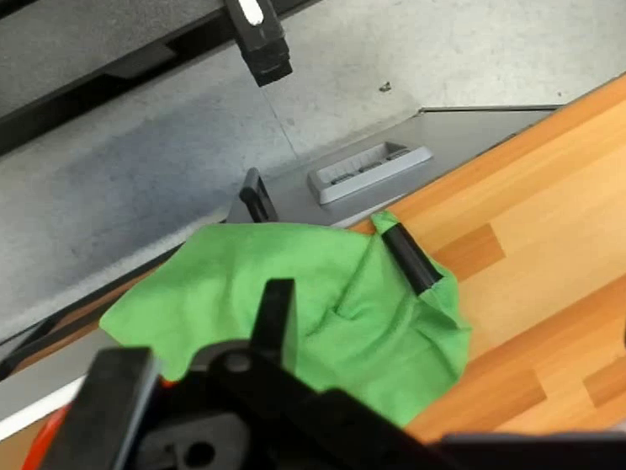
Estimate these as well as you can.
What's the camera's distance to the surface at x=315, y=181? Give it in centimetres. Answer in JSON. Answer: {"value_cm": 64.8}
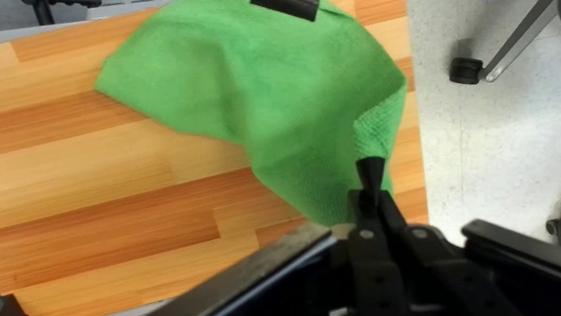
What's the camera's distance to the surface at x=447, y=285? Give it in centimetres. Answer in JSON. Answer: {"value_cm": 9.2}
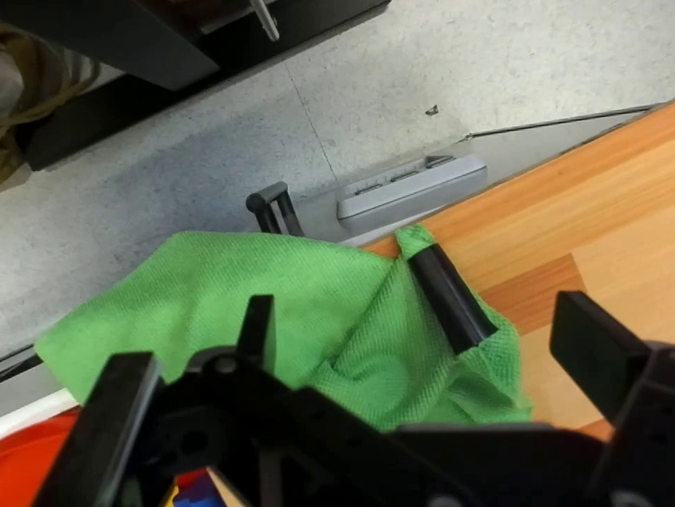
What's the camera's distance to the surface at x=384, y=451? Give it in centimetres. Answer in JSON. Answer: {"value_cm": 8.0}
